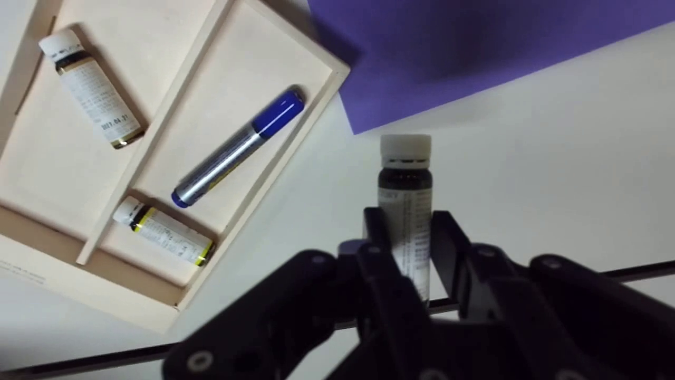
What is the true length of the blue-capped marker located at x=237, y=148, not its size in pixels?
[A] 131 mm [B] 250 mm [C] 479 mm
[A]
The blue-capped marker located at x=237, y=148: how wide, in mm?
19 mm
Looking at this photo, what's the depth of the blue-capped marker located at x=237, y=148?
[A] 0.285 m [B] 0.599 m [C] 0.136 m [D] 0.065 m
[A]
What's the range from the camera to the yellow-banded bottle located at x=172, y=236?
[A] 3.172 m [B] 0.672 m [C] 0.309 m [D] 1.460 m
[C]
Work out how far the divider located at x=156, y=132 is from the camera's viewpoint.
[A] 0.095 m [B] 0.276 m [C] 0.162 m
[B]
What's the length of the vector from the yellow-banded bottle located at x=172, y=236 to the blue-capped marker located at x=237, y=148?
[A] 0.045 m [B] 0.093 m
[B]
